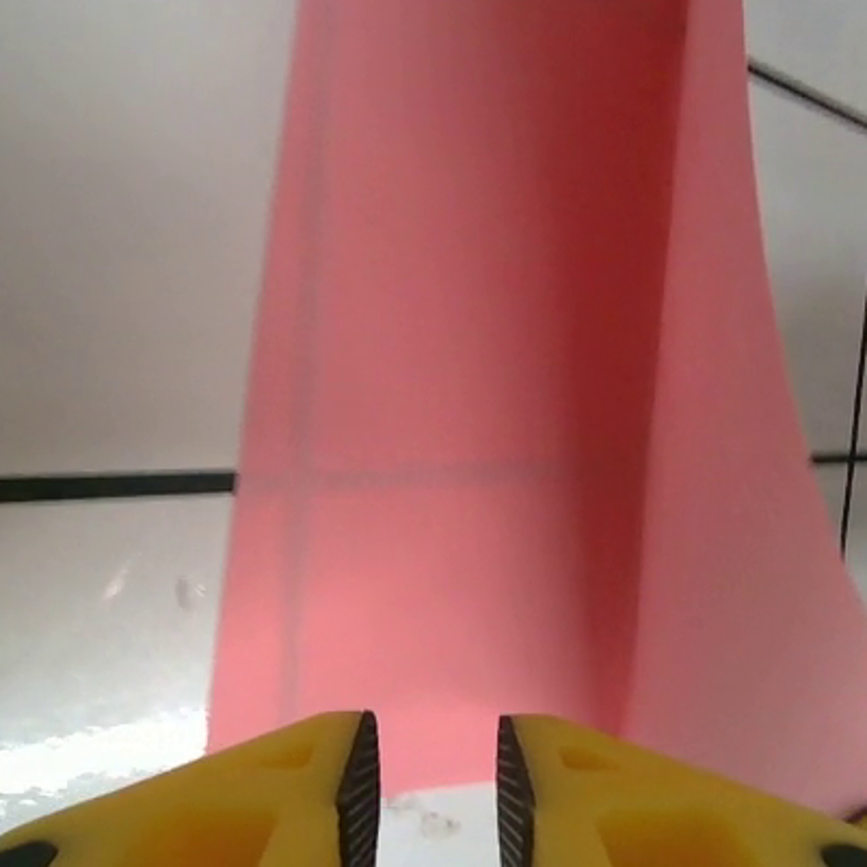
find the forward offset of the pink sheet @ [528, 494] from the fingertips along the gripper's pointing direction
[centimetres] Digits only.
8.8
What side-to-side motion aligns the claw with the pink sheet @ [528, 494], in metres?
0.020 to the right
